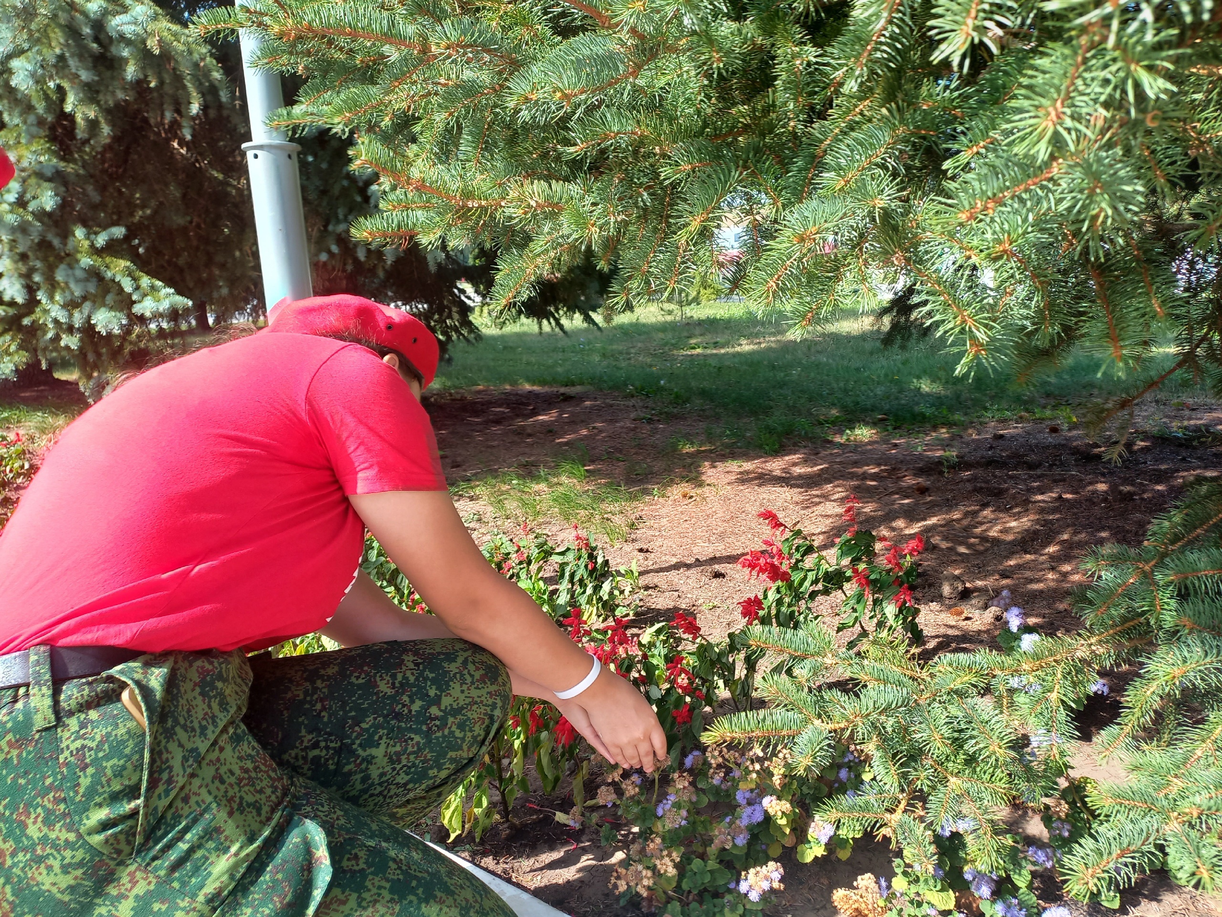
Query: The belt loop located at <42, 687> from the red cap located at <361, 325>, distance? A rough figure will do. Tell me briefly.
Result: I'd say 0.6 metres.
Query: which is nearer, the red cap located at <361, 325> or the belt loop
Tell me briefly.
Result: The belt loop is nearer the lens.
